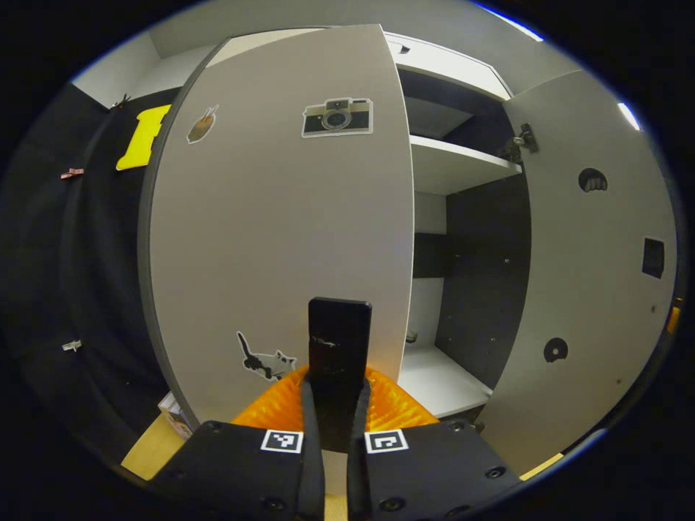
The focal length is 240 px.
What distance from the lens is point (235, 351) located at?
0.179 m

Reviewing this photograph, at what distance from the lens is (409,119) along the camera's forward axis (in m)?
0.428

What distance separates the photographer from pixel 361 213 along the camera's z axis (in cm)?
14.8

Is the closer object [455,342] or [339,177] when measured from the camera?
[339,177]

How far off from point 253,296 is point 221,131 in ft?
0.553

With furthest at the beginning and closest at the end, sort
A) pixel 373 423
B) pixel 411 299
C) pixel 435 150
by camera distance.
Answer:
pixel 411 299
pixel 435 150
pixel 373 423

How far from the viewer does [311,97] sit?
145 mm

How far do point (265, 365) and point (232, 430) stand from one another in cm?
12.8

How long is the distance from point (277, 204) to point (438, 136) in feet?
1.823

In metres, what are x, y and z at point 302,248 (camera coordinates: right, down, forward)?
(-0.030, -0.010, 0.156)

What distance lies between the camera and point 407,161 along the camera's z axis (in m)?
0.142

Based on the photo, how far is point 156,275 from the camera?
18.0 centimetres

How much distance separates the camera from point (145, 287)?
178mm

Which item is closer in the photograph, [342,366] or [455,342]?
[342,366]

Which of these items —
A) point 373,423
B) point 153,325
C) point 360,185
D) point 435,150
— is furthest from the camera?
point 435,150

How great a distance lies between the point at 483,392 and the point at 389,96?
20.46 inches

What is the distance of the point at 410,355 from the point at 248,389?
0.458m

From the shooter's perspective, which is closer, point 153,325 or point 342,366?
point 342,366

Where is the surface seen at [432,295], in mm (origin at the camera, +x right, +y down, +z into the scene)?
(218, 100, 564)

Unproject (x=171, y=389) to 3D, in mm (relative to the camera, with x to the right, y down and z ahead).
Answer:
(-224, 190, 191)

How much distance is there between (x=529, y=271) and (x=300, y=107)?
0.374 m

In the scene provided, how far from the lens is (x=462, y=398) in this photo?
0.322 m

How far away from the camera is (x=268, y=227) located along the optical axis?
0.159 m
